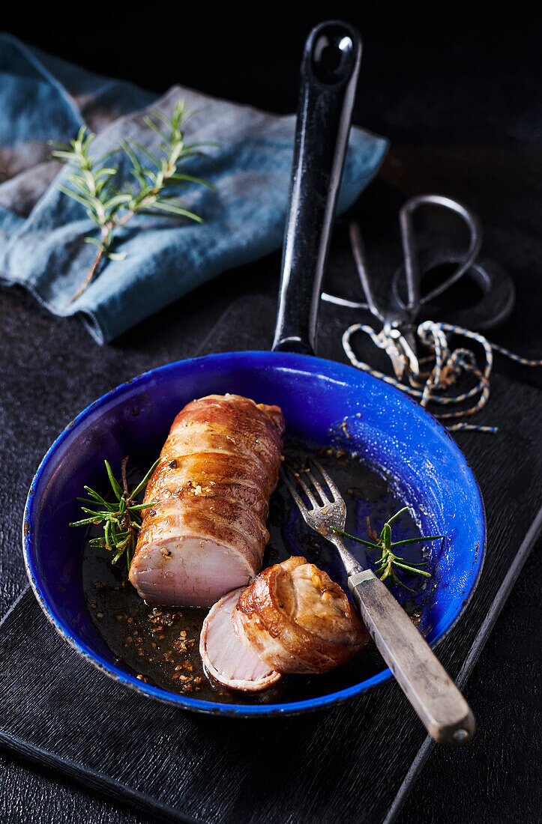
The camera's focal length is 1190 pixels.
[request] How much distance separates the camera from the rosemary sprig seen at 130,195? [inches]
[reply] 33.6 in
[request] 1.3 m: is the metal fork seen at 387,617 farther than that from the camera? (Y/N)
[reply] N
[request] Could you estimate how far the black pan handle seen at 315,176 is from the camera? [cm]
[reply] 72.7 cm
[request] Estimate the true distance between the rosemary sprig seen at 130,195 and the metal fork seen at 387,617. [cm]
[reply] 42.0 cm
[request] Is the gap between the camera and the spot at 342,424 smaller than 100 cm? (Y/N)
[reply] Y
